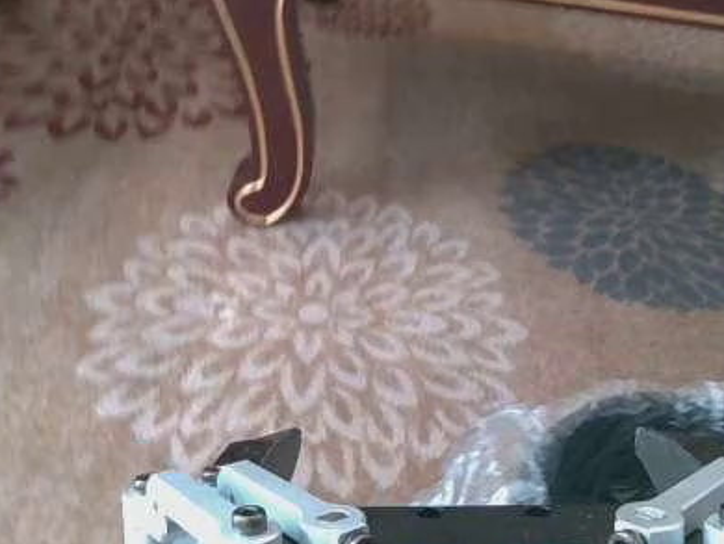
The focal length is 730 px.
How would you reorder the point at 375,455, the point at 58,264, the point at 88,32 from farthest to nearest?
the point at 88,32, the point at 58,264, the point at 375,455

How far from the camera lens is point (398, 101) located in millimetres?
1164

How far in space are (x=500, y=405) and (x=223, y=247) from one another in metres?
0.37

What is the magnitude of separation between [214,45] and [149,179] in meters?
0.39

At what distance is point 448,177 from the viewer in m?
1.01

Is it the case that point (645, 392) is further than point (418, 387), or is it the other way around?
point (418, 387)

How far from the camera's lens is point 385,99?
1.16m

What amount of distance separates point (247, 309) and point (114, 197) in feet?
0.83

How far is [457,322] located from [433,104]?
1.599ft

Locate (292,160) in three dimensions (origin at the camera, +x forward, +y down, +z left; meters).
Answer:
(0.836, -0.125, 0.077)

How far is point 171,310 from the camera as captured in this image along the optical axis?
777 millimetres

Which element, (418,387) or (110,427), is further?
(418,387)

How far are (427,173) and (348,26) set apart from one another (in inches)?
18.98

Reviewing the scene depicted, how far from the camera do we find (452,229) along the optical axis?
0.92 m

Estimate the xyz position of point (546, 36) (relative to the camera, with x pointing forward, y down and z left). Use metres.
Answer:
(1.421, -0.467, -0.366)

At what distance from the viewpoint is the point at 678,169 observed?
1086 millimetres

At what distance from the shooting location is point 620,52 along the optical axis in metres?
1.40

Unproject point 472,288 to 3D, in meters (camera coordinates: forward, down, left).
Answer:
(0.843, 0.020, -0.129)

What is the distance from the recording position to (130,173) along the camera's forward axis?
3.122ft

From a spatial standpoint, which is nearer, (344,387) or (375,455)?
(375,455)

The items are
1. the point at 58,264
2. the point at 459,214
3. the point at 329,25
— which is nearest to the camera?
the point at 58,264

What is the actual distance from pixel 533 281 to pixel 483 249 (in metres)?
0.08

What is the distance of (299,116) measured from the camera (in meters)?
0.80
